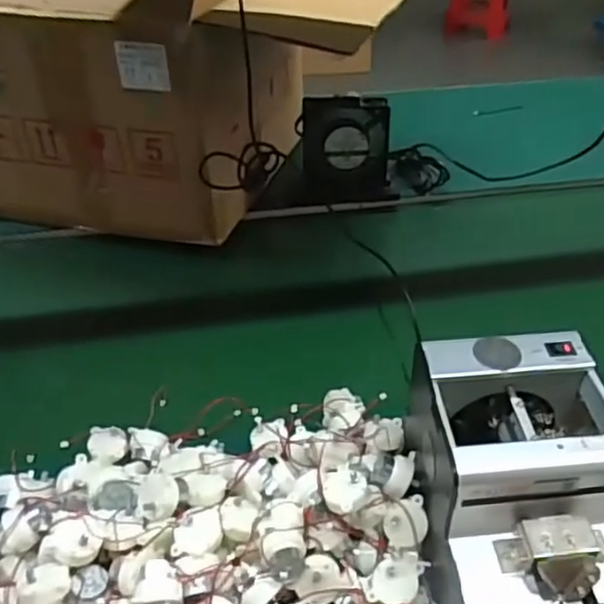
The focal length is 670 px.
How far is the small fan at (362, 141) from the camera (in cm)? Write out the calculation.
Opposite edges: (349, 96), (349, 202)
True size ≈ 15.0 cm
Size in pixels = 202 − 96 = 106 px
Distance from the camera = focal length × true size / size in pixels = 670 × 15.0 / 106 = 94.8 cm
